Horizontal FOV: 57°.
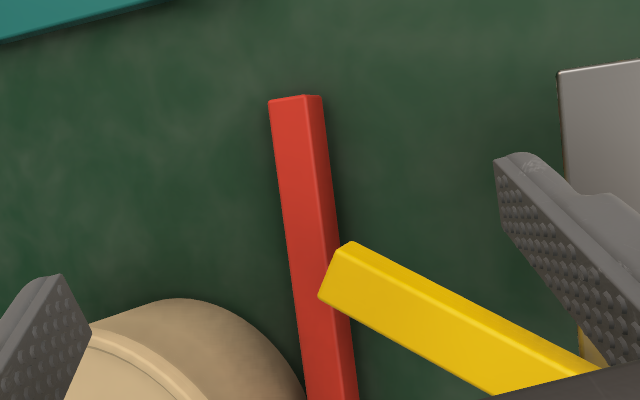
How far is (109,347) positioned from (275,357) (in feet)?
0.32

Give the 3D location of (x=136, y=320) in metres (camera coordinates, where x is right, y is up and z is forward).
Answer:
(-0.097, -0.064, 0.311)

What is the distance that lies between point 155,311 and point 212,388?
71 mm

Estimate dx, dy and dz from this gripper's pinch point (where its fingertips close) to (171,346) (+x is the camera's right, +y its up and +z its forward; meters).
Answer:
(-0.064, -0.059, 0.137)

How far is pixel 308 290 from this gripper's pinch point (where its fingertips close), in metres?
0.16

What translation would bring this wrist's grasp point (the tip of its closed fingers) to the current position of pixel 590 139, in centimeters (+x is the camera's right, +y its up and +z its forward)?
(9.8, 3.3, 4.3)

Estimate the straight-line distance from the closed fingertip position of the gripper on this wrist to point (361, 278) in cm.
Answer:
6.9

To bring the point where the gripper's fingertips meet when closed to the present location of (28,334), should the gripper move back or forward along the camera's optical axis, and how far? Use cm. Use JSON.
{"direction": "back", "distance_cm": 2.4}

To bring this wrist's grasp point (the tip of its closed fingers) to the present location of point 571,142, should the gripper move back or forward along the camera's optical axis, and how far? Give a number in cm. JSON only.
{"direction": "forward", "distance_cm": 4.6}

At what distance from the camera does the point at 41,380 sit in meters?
0.13

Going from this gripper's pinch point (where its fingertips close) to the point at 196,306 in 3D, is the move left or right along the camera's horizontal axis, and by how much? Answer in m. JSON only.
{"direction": "left", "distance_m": 0.063}

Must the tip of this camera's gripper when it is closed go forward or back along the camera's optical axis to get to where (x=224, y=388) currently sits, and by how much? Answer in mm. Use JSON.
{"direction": "forward", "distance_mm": 131}

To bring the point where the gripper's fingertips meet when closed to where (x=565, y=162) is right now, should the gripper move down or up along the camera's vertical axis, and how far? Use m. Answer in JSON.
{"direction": "up", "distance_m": 0.025}

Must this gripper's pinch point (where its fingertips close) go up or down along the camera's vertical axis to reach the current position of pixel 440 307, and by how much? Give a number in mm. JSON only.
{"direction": "down", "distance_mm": 25}

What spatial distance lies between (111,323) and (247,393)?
8.0 cm

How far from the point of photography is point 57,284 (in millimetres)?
146

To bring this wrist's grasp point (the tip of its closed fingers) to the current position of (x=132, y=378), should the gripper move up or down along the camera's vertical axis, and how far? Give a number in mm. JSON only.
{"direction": "down", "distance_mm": 69}

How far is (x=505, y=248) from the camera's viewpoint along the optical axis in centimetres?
28.4

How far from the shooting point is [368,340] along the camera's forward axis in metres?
0.32

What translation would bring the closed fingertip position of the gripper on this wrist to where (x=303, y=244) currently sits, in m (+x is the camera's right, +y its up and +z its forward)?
(0.001, -0.010, 0.149)
